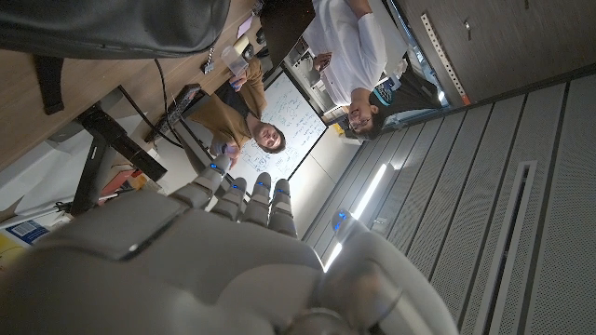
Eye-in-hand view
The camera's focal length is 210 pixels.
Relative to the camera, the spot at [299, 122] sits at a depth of 7.3 feet.
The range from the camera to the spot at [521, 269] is 3.3 feet.
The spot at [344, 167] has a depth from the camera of 9.1 feet.
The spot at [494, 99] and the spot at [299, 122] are 5.5 feet apart.
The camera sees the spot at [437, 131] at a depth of 6.7 feet.
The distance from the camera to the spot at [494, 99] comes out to 5.7 feet.
